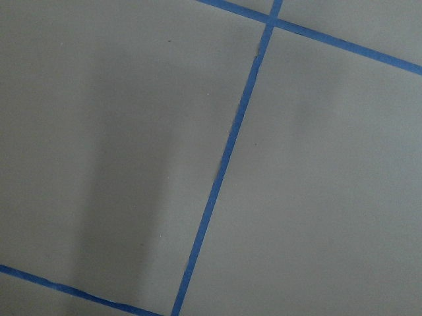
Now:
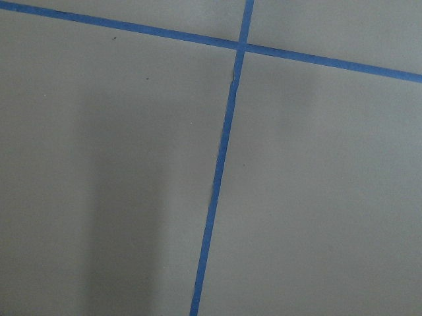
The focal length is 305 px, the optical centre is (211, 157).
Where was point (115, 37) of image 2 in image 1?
out of view
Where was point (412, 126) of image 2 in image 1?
out of view
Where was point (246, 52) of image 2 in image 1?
[275, 28]
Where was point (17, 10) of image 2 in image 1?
out of view
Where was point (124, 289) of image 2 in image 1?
[117, 252]
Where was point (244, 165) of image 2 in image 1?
[256, 144]
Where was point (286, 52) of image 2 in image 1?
[316, 34]
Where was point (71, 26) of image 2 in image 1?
out of view
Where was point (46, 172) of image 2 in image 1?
[53, 124]
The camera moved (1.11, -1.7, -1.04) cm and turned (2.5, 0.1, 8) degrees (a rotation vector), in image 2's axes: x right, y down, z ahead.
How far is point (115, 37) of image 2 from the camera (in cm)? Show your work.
Match in image 1: out of view, so can't triangulate
Estimated depth ~ 38.0 cm
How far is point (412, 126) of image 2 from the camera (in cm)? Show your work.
Match in image 1: out of view, so can't triangulate
Estimated depth ~ 38.5 cm
